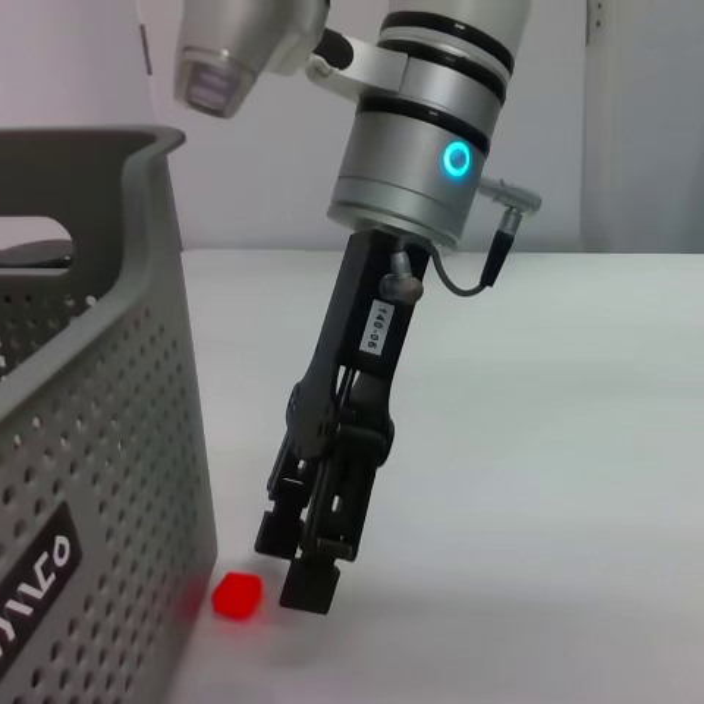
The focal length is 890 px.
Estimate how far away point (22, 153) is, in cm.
37.4
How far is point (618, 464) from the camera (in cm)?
47.7
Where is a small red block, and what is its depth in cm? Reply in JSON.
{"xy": [236, 594], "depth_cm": 37.8}
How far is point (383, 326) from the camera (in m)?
0.34
